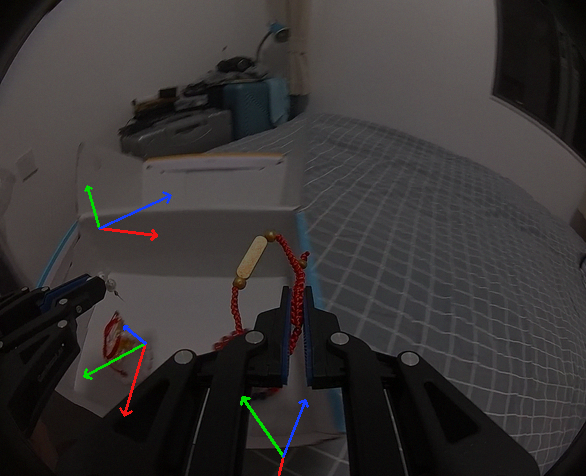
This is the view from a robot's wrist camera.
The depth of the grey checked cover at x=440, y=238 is 46.3 cm.
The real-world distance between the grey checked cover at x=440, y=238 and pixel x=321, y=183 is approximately 34.5 cm.
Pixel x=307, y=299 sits 10.9 cm from the camera.
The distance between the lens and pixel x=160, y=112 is 65.8 cm.
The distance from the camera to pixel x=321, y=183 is 60.9 cm.
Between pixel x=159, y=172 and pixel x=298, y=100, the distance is 102.2 cm.
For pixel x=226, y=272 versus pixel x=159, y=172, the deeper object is pixel x=159, y=172.
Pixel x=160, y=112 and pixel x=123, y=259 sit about 70.2 cm from each other.
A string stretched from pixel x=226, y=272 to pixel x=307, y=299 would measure 23.6 cm.
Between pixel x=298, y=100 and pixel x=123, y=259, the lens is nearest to pixel x=123, y=259.
